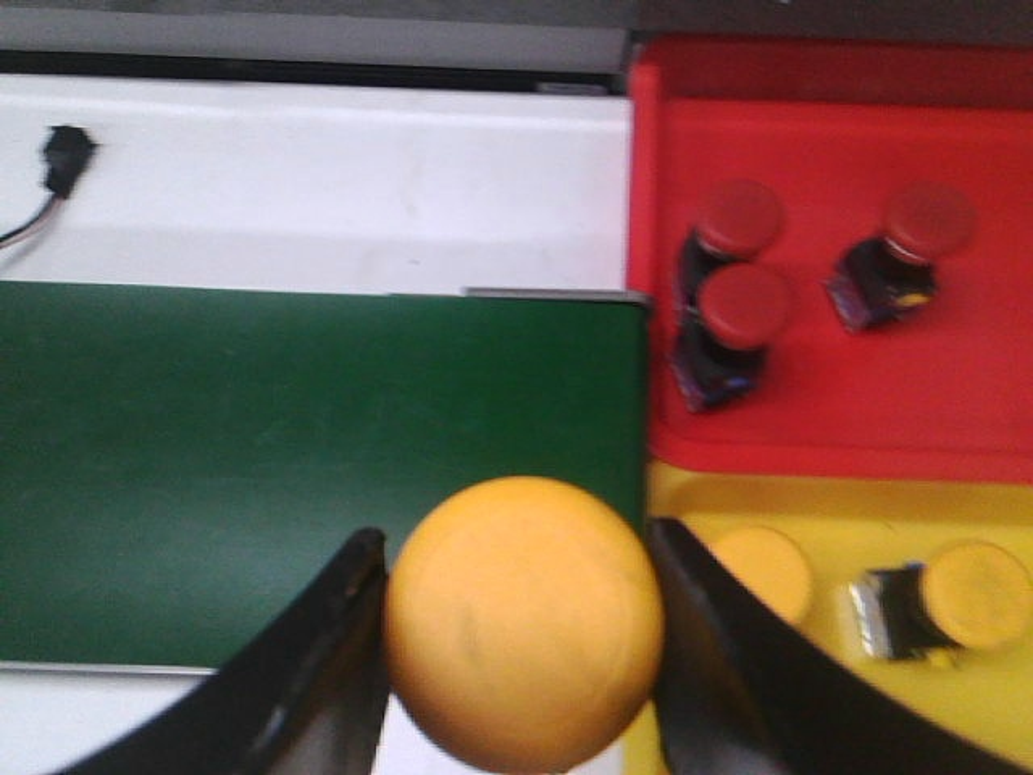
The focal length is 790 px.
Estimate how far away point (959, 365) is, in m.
0.383
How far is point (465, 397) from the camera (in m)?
0.311
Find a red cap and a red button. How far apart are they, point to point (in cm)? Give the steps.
Red cap: at (744, 299), depth ≈ 31.6 cm
Red button: at (930, 218), depth ≈ 33.1 cm
Gap across the image ≈ 8.8 cm
Depth gap = 33.1 − 31.6 = 1.5 cm
Total distance = √(gap across the image² + depth gap²) = √(8.8² + 1.5²) = 8.9 cm
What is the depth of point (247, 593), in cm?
28.3
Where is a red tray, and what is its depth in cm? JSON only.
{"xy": [924, 396], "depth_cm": 37.7}
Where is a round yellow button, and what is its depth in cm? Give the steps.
Pixel: (977, 590)
Opposite edges: (976, 541), (976, 648)
Size in pixels = 648 − 541 = 107 px
Physical size ≈ 3.5 cm
Distance = focal length × physical size / size in pixels = 790 × 3.5 / 107 = 25.8 cm
